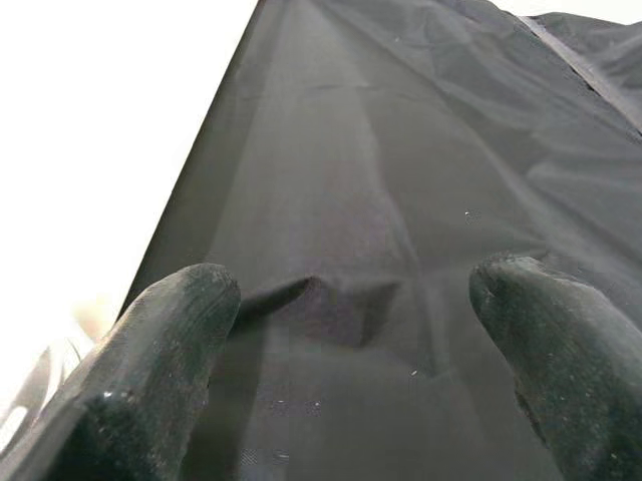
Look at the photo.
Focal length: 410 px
1. Estimate, in the real 3D scene, the distance from point (585, 21) to point (411, 23). Tell me briefly.
About 0.18 meters apart.
2. Quick one: depth of point (201, 242)? Tell me briefly.
Roughly 0.16 meters.
3. Given 0.1 meters, is point (284, 48) nearer the camera than that? (Y/N)
N
4. How far is point (201, 242) from point (325, 254)? Tell me briefly.
Roughly 0.05 meters in a straight line.
5. Check whether point (585, 21) lies at a greater depth than point (209, 314). (Y/N)
Y
